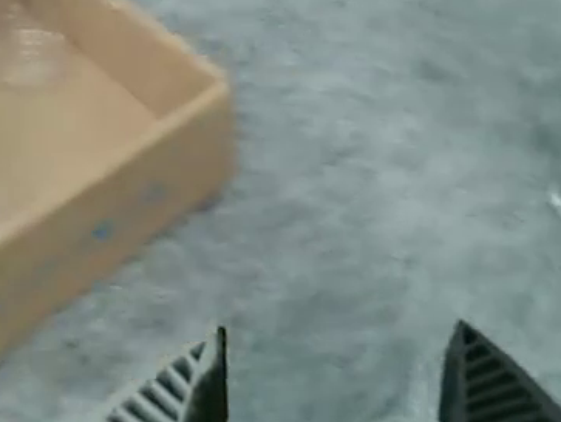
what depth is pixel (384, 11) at 15.3 in
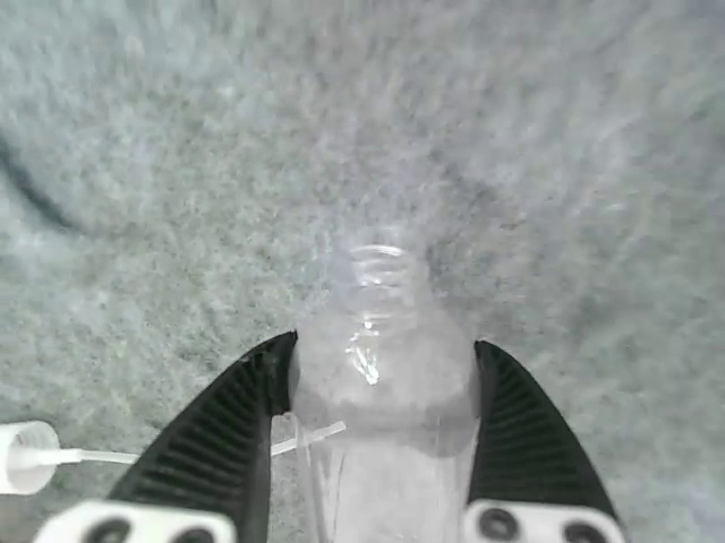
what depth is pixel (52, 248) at 6.2 in
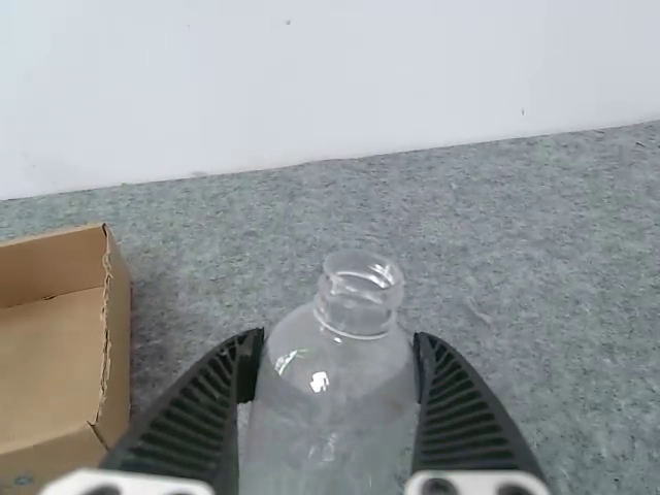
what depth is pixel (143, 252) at 16.0 in
